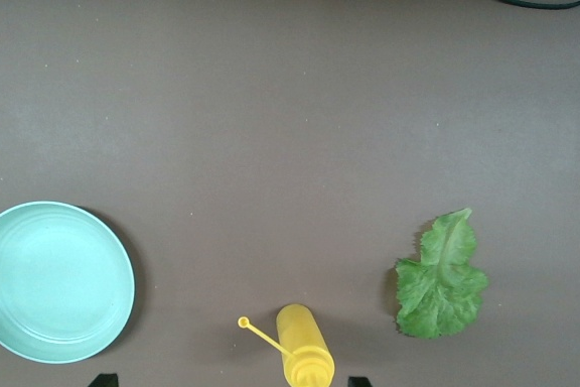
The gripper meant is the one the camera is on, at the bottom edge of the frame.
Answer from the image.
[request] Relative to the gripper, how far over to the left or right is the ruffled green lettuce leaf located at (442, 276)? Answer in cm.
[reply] About 23.5 cm to the right.
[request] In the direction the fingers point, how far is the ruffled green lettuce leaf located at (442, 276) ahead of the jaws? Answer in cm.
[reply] About 31.1 cm.
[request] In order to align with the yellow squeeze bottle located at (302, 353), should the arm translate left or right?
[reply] Right for the yellow squeeze bottle located at (302, 353).
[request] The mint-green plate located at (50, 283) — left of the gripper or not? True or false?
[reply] true
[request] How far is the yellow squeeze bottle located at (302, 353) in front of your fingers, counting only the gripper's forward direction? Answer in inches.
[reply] 7.4 in forward.
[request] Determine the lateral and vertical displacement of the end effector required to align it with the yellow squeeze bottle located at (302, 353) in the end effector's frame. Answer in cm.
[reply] Shift 5.0 cm to the right and 6.4 cm down.
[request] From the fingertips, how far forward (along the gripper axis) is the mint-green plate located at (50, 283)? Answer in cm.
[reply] Around 31.9 cm forward.
